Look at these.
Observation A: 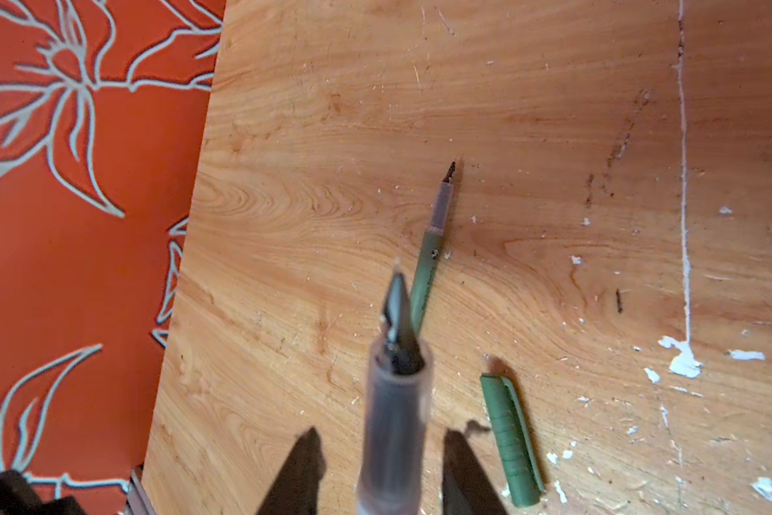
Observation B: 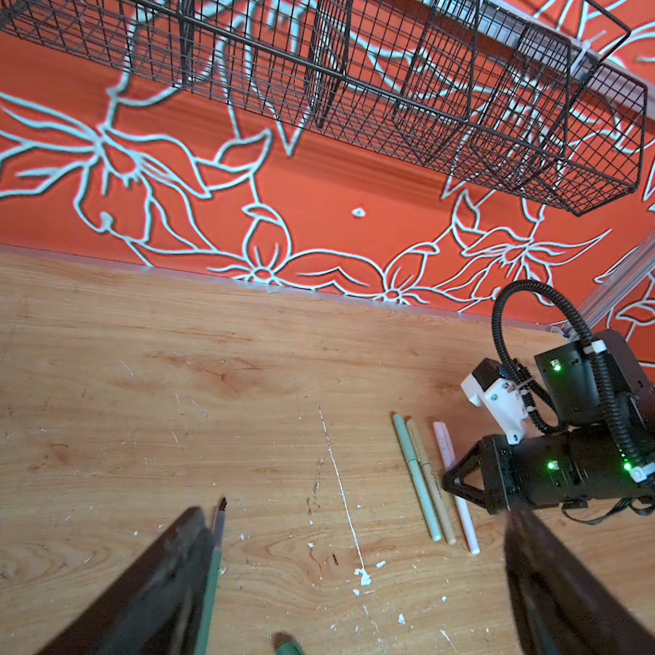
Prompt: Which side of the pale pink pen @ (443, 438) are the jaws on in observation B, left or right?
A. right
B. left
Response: B.

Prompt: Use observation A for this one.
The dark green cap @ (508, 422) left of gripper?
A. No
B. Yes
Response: A.

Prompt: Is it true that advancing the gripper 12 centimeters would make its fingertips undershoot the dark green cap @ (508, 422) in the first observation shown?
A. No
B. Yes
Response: A.

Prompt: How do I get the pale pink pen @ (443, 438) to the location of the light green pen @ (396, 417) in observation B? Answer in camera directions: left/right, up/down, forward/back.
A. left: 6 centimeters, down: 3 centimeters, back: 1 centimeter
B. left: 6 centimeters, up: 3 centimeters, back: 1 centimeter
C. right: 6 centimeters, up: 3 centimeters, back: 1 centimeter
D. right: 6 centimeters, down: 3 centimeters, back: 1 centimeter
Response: B.

